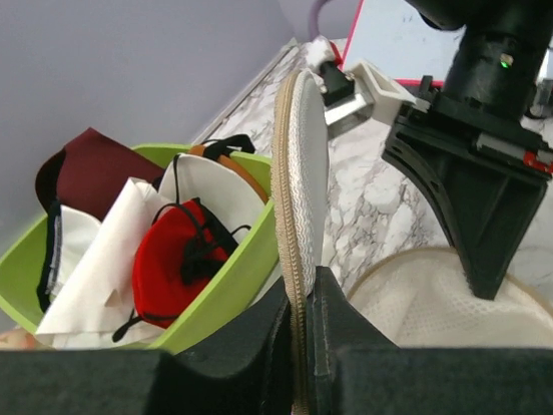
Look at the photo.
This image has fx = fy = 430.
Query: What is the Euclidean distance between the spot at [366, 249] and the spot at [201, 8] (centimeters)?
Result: 56.5
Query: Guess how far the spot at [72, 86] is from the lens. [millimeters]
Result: 645
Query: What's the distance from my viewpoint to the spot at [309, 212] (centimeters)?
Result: 11.8
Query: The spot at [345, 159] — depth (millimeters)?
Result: 576
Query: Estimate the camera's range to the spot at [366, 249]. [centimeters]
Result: 45.0
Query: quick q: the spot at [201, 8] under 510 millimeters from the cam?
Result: no
